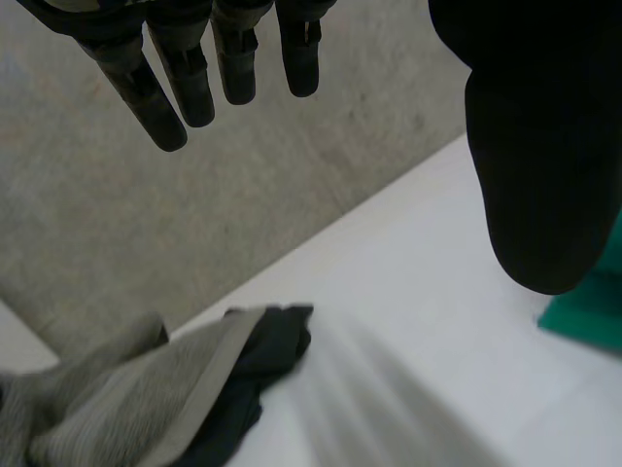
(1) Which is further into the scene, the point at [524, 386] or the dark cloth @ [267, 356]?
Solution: the dark cloth @ [267, 356]
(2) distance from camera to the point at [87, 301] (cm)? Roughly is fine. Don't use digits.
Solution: sixty-six centimetres
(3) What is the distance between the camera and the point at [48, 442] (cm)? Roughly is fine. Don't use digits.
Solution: twenty-eight centimetres
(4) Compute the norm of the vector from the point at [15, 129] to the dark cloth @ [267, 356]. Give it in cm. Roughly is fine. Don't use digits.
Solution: fifty-five centimetres
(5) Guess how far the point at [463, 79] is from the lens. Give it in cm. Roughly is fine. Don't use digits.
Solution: seventy-four centimetres
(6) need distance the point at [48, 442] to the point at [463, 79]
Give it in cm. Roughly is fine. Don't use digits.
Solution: eighty-one centimetres
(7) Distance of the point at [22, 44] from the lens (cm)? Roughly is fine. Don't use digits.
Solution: fifty-six centimetres
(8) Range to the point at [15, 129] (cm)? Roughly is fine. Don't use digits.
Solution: fifty-eight centimetres
